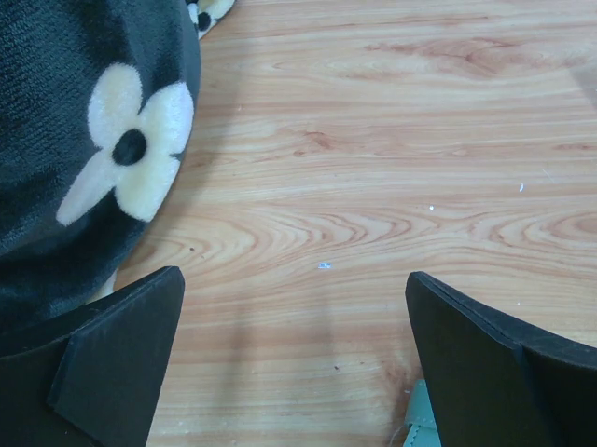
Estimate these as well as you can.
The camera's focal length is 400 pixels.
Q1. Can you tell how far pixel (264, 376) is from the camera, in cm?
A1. 21.6cm

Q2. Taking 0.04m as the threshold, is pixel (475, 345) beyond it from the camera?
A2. Yes

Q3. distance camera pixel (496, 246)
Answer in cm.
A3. 25.0cm

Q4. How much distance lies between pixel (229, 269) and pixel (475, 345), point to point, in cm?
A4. 17.9cm

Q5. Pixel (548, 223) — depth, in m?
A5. 0.256m

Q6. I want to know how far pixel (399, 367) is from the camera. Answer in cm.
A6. 21.4cm

